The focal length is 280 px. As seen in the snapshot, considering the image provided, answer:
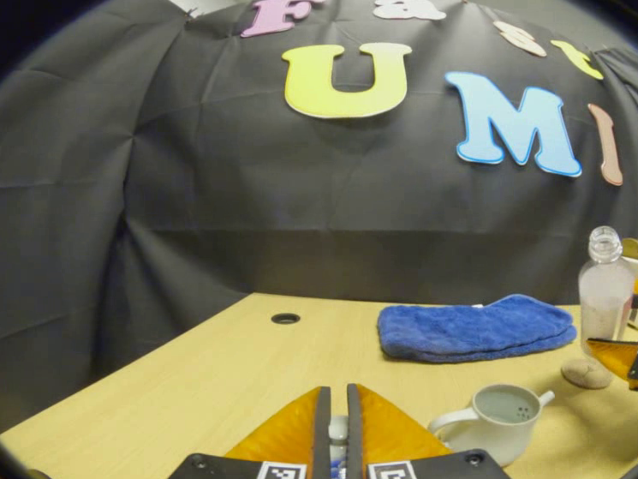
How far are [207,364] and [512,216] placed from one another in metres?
0.740

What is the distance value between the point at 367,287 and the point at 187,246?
509 millimetres

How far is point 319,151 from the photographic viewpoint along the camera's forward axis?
25.35 inches

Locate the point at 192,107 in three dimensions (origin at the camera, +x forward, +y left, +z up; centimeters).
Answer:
(66.7, 37.8, 45.4)

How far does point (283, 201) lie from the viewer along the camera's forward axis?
2.177ft

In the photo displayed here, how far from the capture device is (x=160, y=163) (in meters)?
0.686

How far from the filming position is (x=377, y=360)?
0.368 metres

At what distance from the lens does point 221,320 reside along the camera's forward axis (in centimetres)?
53.2

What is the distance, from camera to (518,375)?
0.866 feet

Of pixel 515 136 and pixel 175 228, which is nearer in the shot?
pixel 515 136

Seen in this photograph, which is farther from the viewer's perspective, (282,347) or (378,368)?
(282,347)

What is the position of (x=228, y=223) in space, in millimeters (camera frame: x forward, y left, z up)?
(686, 236, 52)

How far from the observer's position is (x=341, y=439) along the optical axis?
2.67 inches

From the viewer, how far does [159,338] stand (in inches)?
29.18

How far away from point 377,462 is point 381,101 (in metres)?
0.737

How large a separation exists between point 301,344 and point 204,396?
203mm

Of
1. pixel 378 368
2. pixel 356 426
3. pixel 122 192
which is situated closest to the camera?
pixel 356 426

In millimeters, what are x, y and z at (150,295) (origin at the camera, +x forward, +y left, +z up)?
(728, 534, -180)

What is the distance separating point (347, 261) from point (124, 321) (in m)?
0.761

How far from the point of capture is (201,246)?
0.706 metres

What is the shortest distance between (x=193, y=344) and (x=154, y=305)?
454mm

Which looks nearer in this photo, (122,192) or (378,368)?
(378,368)

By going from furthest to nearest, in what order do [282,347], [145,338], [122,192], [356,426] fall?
[145,338], [122,192], [282,347], [356,426]
